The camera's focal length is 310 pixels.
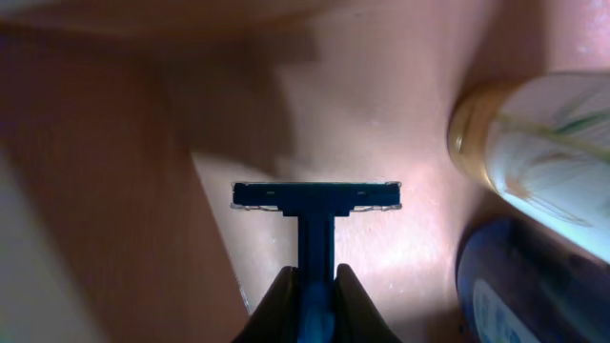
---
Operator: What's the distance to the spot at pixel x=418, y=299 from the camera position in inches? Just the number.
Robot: 6.1
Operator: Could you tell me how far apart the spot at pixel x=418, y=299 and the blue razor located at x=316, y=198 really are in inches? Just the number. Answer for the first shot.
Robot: 4.4
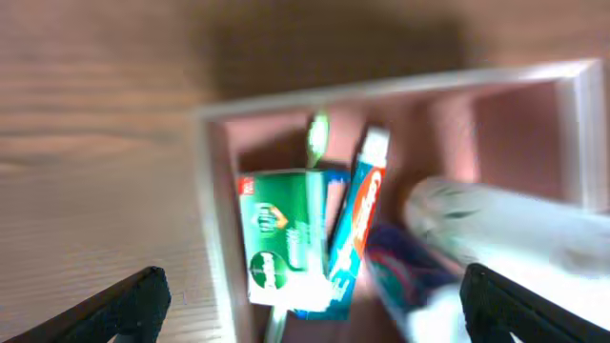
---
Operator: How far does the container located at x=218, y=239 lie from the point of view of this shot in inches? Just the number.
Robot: 9.0
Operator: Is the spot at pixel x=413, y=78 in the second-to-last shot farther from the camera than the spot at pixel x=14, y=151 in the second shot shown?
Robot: no
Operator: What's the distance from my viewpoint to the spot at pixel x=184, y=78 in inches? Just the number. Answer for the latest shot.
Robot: 8.5
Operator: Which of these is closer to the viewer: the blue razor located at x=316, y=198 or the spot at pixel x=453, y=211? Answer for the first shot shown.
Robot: blue razor located at x=316, y=198
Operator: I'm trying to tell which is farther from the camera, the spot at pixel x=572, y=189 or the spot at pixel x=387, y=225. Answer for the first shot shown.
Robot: spot at pixel x=387, y=225
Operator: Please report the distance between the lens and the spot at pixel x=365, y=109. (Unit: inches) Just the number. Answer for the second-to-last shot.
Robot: 4.9
